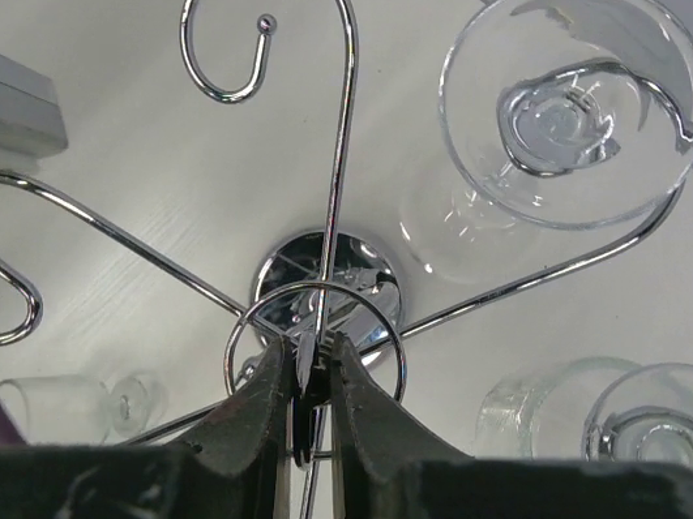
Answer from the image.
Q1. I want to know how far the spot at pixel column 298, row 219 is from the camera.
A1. ~49.9cm.

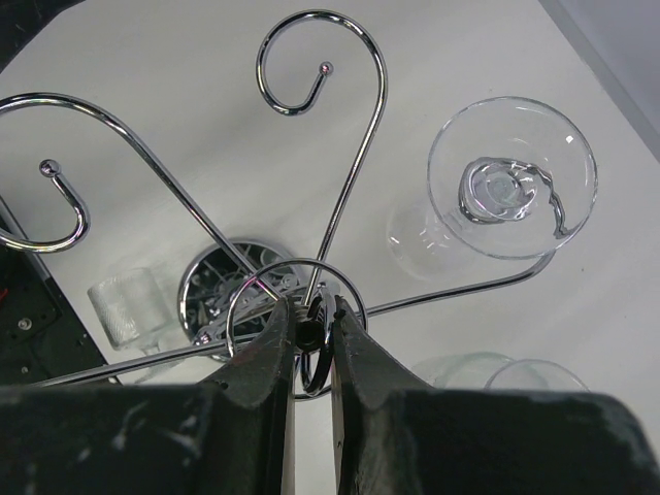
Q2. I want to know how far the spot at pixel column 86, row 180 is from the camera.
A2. ~48.7cm.

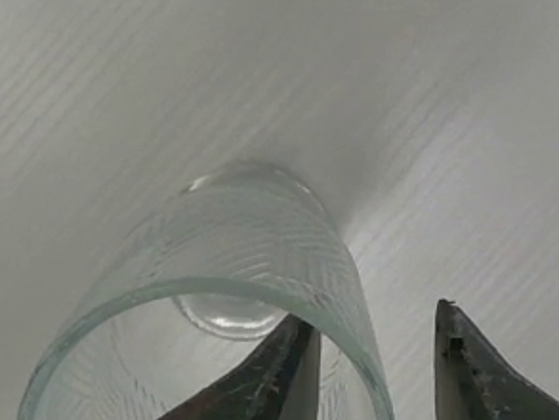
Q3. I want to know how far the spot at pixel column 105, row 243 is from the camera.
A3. ~24.2cm.

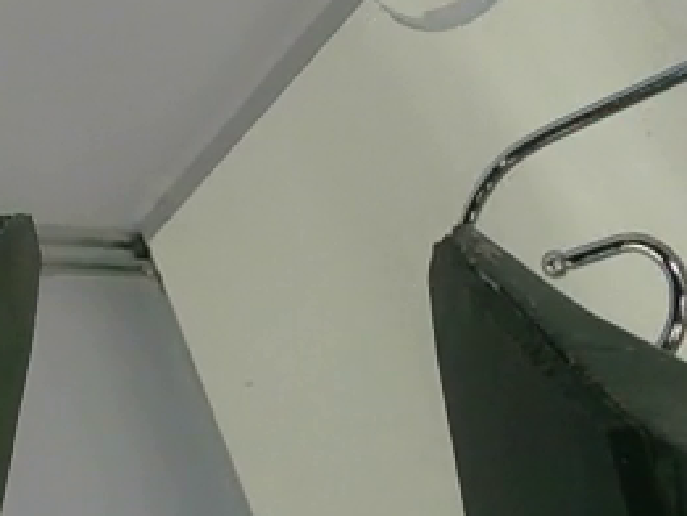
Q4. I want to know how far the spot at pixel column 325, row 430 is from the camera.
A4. ~72.1cm.

